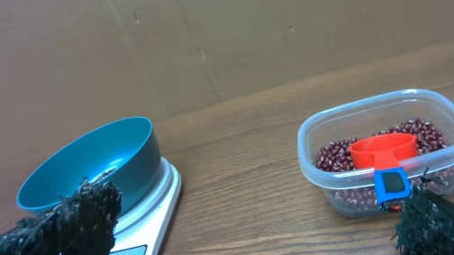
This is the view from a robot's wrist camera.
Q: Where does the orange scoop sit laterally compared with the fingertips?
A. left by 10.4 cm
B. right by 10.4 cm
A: B
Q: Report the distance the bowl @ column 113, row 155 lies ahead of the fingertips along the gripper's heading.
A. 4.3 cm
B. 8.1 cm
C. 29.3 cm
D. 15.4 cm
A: C
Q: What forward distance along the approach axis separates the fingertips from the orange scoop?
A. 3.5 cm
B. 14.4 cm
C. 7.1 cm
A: B
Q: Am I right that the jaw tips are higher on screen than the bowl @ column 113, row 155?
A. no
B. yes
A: A
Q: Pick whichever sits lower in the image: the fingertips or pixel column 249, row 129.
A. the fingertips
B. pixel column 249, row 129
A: A
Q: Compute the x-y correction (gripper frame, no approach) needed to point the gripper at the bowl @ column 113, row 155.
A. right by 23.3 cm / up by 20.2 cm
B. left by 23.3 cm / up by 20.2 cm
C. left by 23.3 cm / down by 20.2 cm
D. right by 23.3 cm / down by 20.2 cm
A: C
